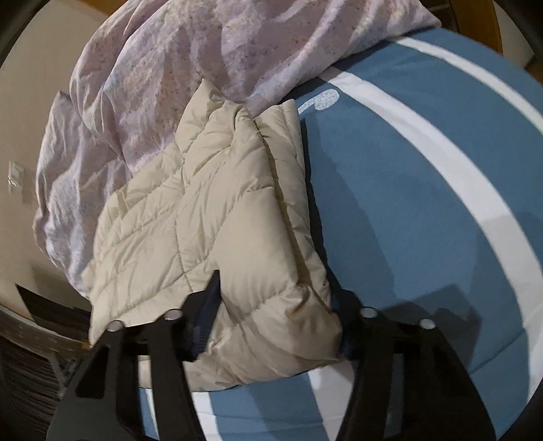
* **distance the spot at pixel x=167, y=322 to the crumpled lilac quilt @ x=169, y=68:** 25.9 centimeters
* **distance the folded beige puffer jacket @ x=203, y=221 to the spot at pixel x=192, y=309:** 7.8 centimeters
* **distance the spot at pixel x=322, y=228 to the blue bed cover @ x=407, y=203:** 5.9 centimeters
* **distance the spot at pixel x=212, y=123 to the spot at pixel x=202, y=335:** 16.8 centimeters
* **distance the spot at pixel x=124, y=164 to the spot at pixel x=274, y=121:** 33.6 centimeters
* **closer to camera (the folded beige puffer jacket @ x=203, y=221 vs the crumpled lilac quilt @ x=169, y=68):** The folded beige puffer jacket
